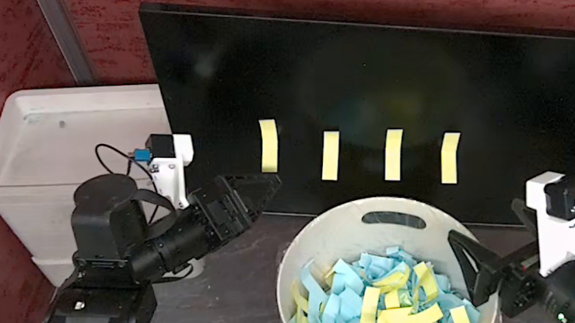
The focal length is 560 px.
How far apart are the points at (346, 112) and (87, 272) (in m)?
0.525
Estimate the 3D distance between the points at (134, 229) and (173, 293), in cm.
48.1
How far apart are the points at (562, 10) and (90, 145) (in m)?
0.826
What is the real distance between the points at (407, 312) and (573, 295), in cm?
21.9
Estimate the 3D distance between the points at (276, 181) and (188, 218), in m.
0.107
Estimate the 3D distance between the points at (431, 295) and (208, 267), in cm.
46.0
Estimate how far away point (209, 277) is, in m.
1.012
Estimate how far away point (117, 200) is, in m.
0.521
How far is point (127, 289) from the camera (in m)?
0.554
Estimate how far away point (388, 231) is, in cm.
79.4
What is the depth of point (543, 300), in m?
0.537
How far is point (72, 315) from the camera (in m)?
0.506
